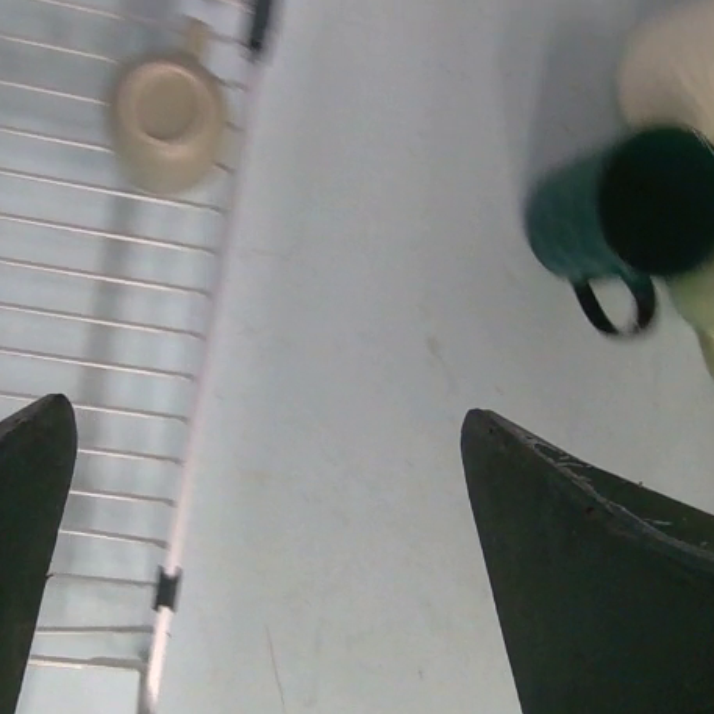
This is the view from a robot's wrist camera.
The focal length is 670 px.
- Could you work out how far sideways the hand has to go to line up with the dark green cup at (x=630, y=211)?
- Approximately 24.6 centimeters right.
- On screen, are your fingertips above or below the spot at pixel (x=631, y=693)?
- In the photo, the fingertips are above the spot at pixel (x=631, y=693).
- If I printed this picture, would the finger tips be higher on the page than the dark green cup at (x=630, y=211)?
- No.
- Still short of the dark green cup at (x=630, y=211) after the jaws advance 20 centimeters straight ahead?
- yes
